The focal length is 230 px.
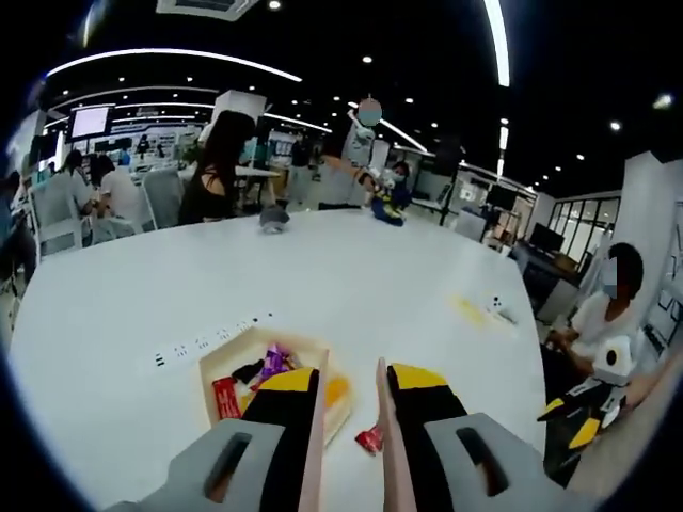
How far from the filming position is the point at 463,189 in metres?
5.15

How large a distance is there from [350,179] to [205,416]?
1.41 meters

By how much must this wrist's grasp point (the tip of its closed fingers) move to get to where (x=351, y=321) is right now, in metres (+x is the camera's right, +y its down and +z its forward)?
(0.010, 0.071, 0.328)

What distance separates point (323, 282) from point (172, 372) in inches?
16.17

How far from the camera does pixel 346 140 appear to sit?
1305mm

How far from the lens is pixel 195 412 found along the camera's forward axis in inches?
7.57

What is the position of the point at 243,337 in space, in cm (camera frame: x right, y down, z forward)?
(-16.0, 11.6, 31.0)

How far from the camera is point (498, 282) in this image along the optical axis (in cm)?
87.0

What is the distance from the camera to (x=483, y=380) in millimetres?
344

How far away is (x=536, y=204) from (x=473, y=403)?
6.73 m

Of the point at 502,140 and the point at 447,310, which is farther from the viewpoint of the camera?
the point at 502,140

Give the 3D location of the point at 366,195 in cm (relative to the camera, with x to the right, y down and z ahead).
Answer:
(13.1, -46.6, 153.3)

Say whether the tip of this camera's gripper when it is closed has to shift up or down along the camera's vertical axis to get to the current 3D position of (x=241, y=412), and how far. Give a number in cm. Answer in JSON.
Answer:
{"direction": "down", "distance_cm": 13.1}

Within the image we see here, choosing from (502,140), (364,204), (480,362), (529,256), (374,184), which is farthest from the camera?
(502,140)

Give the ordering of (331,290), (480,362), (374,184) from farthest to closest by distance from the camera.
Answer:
(374,184), (331,290), (480,362)

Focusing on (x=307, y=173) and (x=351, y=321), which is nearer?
(x=351, y=321)

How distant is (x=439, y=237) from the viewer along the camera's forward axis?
1339mm

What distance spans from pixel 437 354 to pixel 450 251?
0.84 meters

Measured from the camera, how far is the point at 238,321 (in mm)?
371

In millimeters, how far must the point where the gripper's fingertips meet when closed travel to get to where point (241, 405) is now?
207

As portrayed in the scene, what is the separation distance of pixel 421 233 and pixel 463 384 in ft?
3.56

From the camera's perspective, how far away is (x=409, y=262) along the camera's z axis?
0.82 metres

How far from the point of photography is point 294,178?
430.5 cm

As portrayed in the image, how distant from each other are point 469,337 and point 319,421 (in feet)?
1.70

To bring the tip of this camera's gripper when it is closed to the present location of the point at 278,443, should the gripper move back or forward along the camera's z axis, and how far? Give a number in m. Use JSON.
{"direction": "back", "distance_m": 0.075}

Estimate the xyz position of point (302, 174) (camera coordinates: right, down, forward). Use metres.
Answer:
(-0.935, -1.819, 4.369)

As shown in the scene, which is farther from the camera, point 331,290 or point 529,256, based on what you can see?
point 529,256
